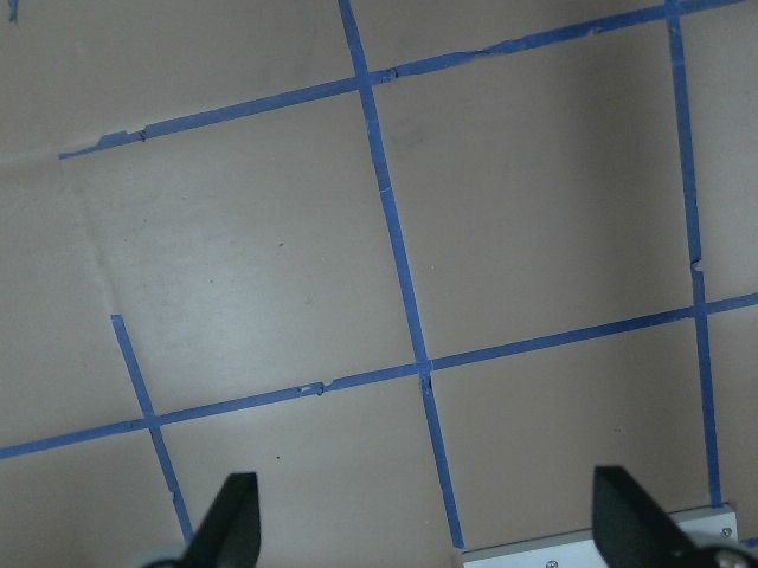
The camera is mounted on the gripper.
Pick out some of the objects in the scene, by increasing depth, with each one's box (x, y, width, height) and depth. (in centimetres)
- blue tape strip: [669, 17, 53, 489], 42.1 cm
- blue tape strip: [707, 293, 51, 22], 46.6 cm
- blue tape strip: [0, 419, 147, 41], 49.5 cm

